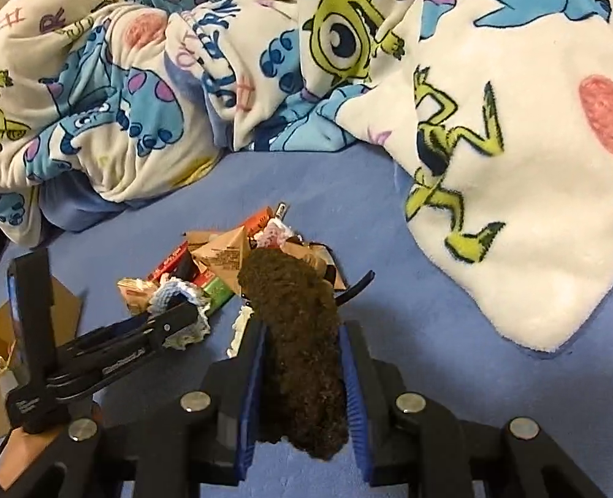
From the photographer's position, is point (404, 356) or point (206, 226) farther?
point (206, 226)

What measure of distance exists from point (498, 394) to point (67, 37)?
0.723m

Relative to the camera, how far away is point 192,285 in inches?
12.37

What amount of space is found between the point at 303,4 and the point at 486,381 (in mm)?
454

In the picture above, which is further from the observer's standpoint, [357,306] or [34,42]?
[34,42]

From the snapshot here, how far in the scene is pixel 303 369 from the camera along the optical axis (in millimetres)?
105

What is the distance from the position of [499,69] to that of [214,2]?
534mm

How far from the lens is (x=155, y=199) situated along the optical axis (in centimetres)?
57.5

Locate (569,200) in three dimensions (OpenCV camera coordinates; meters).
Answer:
(0.143, -0.024, 0.167)

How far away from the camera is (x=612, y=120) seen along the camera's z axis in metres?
0.153

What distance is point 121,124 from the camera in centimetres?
50.6

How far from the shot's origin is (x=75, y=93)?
50.3 centimetres

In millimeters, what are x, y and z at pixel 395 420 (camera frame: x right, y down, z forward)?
(19, 37, 74)

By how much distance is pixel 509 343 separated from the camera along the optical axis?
0.189 meters

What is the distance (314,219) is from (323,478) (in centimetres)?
22.8

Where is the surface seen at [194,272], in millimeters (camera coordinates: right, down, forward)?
(-114, 25, 369)

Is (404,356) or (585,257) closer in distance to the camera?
(585,257)

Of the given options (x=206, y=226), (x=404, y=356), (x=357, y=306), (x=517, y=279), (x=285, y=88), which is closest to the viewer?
(x=517, y=279)

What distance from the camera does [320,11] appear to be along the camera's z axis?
0.404 meters

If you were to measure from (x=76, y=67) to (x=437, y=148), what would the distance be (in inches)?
23.56

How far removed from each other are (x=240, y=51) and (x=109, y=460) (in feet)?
1.720

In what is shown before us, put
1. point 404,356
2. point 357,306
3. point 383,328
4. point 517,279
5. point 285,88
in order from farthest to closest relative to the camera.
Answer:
point 285,88 > point 357,306 > point 383,328 > point 404,356 > point 517,279

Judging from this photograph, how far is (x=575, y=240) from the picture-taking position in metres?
0.165
